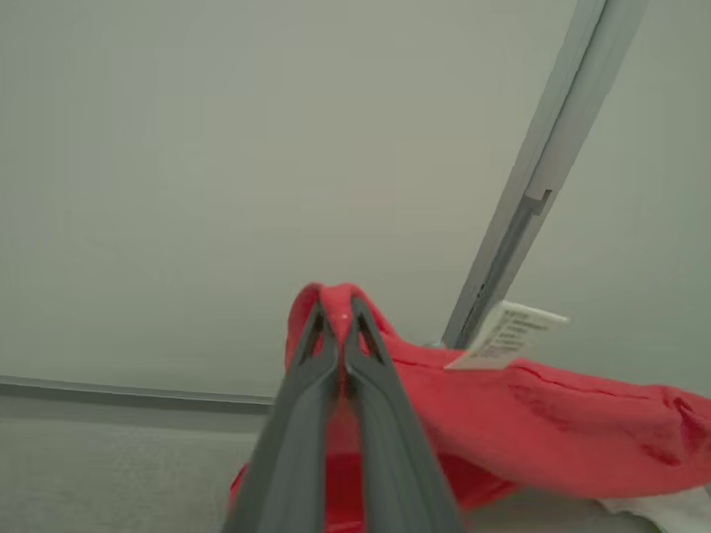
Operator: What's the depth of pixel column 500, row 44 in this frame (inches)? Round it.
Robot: It's 13in away.
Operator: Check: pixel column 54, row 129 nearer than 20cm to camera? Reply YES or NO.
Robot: NO
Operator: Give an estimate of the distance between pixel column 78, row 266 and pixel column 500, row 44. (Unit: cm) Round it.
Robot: Somewhere around 47cm.
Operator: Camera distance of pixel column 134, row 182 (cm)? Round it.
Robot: Roughly 34cm.
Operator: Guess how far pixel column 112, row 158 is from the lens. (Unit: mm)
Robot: Around 329mm.
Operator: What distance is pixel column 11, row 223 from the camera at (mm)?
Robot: 353mm.
